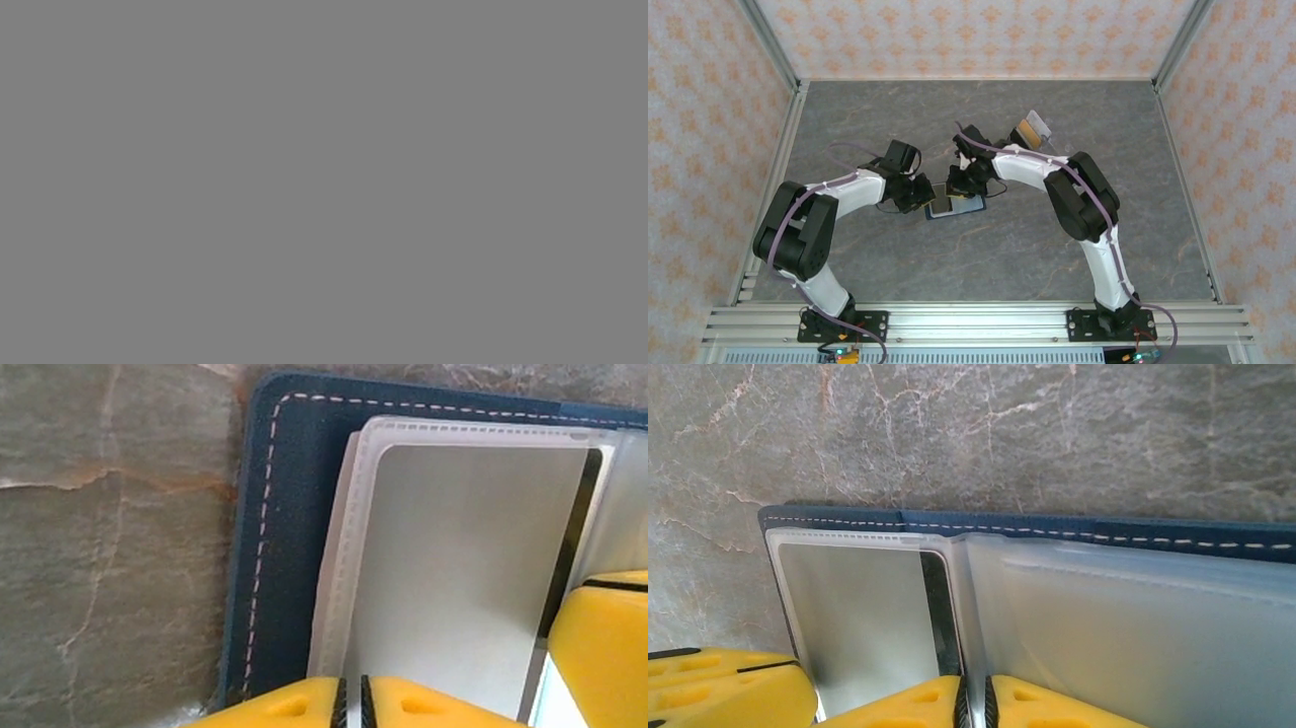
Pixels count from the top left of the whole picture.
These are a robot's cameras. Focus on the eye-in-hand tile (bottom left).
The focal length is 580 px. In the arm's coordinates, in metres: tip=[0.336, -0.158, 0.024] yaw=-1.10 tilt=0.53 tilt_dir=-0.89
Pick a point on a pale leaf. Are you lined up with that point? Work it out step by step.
Pale leaf: pixel (457, 561)
Spot straight below the gripper: (331, 677)
Error right in the picture ≈ 0.027 m
Error up in the picture ≈ 0.015 m
Picture right, in the arm's axes = (cos(yaw), sin(yaw)) = (cos(-1.10), sin(-1.10)) = (0.454, -0.891)
Picture up, in the arm's axes = (-sin(yaw), cos(yaw)) = (0.891, 0.454)
Move = error right × picture right + error up × picture up = 0.027 × (0.454, -0.891) + 0.015 × (0.891, 0.454) = (0.026, -0.017) m
Target = tip + move = (0.336, -0.158) + (0.026, -0.017) = (0.362, -0.175) m
Length of the move = √(0.026² + (-0.017)²) = 0.031 m
Lined up (within 0.02 m)? 0.031 ≥ 0.02, so no
